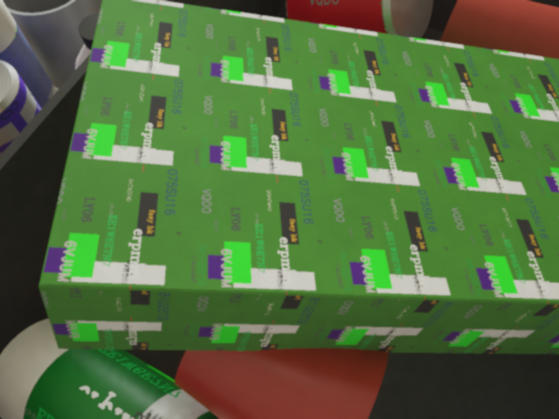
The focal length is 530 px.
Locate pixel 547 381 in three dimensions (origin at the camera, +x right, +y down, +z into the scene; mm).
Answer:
(208, 134, 413)

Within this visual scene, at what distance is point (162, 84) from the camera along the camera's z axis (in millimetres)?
263

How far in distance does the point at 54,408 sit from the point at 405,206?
0.762ft

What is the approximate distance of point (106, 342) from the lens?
0.767 ft

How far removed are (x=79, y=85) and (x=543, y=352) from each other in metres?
0.323

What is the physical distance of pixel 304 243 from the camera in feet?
0.734

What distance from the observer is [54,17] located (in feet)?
1.578

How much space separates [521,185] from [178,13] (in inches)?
8.14

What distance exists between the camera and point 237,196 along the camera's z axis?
23.1 centimetres

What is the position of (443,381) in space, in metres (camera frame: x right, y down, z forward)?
(0.128, 0.135, 0.415)

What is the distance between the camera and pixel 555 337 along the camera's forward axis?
266 mm

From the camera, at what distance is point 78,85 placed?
0.352 m

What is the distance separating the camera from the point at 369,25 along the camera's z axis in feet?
1.399

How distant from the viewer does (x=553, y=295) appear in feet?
0.770

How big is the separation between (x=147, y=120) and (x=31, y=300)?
226mm

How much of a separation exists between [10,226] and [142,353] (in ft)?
0.493

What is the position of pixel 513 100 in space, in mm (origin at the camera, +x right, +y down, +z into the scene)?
(139, -65, 316)
